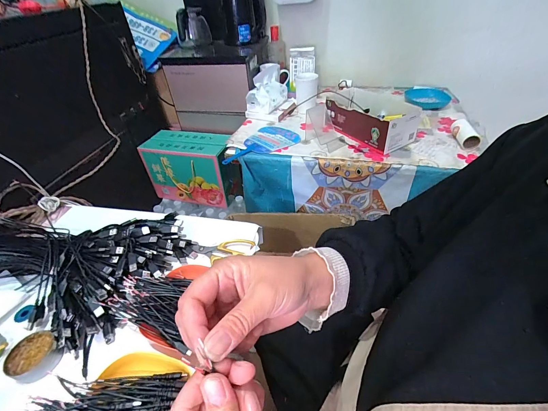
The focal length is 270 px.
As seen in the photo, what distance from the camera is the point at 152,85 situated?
1011mm

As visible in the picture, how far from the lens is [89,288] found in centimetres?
43.8

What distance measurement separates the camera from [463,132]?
73.8cm

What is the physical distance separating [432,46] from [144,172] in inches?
47.95

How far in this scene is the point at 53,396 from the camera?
37.0 centimetres

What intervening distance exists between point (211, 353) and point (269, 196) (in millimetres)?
710

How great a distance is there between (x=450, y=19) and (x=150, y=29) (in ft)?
3.67

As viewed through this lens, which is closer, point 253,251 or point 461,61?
point 253,251

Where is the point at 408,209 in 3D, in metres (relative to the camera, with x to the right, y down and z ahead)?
(0.173, 0.005, 0.352)

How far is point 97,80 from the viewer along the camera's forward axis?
0.81 metres

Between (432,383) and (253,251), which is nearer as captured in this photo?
(432,383)

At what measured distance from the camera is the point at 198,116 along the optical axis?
3.409 feet

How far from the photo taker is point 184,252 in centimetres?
53.1

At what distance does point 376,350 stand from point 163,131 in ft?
3.47

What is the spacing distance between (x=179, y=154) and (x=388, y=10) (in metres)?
0.78

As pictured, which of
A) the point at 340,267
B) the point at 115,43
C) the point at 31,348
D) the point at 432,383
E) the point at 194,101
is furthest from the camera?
the point at 194,101

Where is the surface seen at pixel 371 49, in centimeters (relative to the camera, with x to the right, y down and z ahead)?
(33.9, -53.9, 94.3)

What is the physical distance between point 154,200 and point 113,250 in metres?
0.66

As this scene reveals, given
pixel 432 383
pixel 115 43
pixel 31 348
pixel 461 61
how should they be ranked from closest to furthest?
1. pixel 432 383
2. pixel 31 348
3. pixel 115 43
4. pixel 461 61

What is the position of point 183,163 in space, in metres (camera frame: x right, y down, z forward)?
(-0.324, -0.150, 0.980)

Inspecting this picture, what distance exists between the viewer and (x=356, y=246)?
0.29 metres

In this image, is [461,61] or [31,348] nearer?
[31,348]

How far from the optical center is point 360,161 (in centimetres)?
72.5
